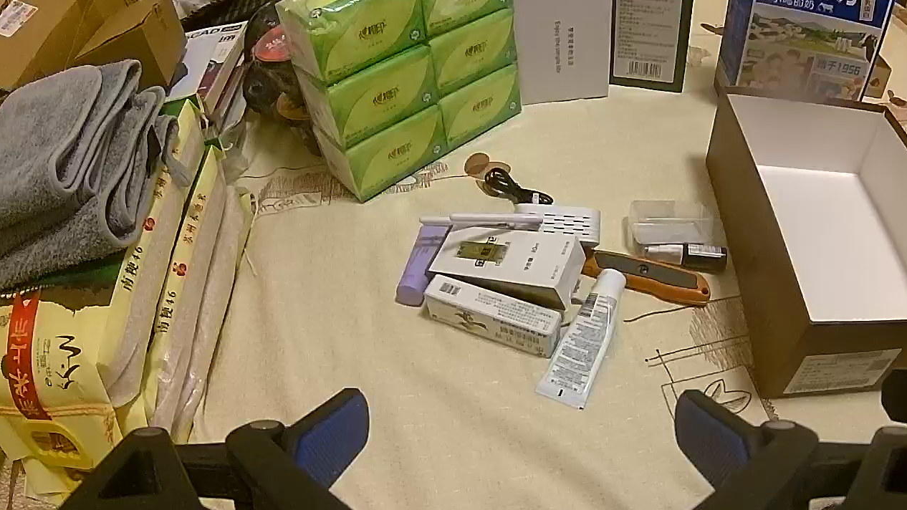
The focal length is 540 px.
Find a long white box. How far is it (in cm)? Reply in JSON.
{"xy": [491, 316], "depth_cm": 47.3}
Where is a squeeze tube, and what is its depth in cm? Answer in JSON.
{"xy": [582, 339], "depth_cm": 48.6}
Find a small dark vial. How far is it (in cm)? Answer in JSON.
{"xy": [705, 256], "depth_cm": 53.0}
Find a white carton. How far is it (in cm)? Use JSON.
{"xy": [507, 261], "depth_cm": 48.6}
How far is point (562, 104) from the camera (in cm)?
75.3
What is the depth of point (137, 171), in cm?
40.0
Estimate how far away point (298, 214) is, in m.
0.625
